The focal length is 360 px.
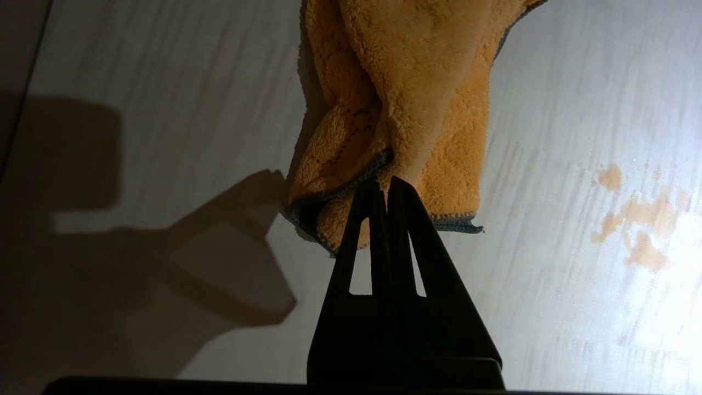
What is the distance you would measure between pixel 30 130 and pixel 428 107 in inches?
6.77

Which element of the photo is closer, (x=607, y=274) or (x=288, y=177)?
(x=288, y=177)

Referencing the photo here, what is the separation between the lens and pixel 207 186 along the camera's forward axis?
0.593 feet

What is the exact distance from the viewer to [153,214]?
173mm

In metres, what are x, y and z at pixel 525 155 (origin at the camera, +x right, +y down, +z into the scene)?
(0.123, -0.034, 0.253)

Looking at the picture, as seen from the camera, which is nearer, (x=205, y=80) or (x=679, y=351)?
(x=205, y=80)

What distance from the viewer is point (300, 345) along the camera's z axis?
0.675ft

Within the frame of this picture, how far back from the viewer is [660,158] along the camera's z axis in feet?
1.024

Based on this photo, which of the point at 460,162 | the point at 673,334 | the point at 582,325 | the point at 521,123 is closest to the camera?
the point at 460,162

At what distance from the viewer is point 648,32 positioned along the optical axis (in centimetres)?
29.3

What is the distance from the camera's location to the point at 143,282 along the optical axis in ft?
0.573

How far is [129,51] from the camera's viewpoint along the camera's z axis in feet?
0.538

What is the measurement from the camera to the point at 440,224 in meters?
0.217

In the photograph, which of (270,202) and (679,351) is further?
(679,351)

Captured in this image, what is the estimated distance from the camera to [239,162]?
185mm

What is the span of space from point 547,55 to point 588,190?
10.9 cm

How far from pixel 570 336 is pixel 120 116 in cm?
34.2

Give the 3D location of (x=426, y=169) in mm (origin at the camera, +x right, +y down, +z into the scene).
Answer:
(44, -19, 209)

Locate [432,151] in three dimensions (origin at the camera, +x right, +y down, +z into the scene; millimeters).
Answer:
(48, -30, 209)

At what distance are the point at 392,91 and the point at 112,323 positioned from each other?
0.170m

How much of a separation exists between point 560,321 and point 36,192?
0.343 metres

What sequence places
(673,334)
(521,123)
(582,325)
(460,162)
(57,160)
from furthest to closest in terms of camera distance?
(673,334), (582,325), (521,123), (460,162), (57,160)

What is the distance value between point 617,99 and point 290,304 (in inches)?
11.70
